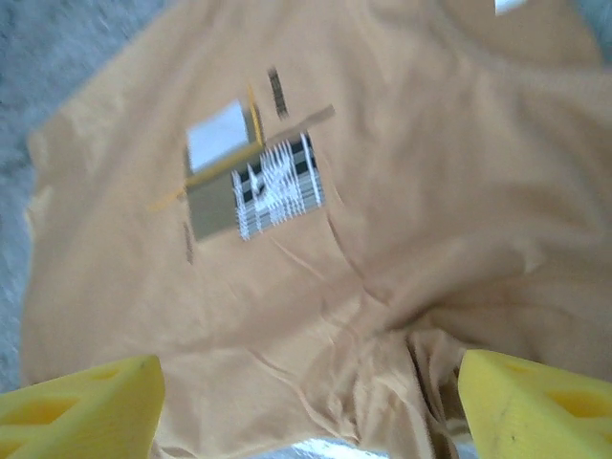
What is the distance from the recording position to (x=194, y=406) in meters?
0.277

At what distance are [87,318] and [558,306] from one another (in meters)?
0.394

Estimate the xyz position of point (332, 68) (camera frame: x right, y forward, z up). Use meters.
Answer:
(0.018, 0.267, 0.116)

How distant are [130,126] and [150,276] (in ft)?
0.555

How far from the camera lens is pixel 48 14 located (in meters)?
0.567

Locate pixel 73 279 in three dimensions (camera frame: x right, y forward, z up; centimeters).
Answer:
(-25.1, 39.7, -5.3)

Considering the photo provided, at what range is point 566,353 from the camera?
0.169m

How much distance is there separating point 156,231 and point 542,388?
0.323 metres

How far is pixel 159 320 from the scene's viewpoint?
0.314 metres

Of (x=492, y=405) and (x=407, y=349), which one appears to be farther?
(x=407, y=349)

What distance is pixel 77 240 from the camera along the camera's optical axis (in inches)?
15.94

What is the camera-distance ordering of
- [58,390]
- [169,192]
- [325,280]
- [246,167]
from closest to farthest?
[58,390]
[325,280]
[246,167]
[169,192]

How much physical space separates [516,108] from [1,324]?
0.593 metres

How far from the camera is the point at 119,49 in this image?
435 mm

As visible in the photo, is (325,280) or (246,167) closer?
(325,280)

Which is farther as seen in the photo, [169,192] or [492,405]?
[169,192]

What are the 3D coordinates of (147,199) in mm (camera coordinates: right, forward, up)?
(-150, 351, 29)

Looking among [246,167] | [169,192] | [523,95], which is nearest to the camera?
[523,95]

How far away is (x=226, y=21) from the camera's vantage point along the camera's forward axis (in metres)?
0.340

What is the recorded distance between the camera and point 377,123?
0.789 ft

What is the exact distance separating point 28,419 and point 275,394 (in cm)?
19.4

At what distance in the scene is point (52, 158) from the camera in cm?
47.4

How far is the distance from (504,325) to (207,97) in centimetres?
29.3
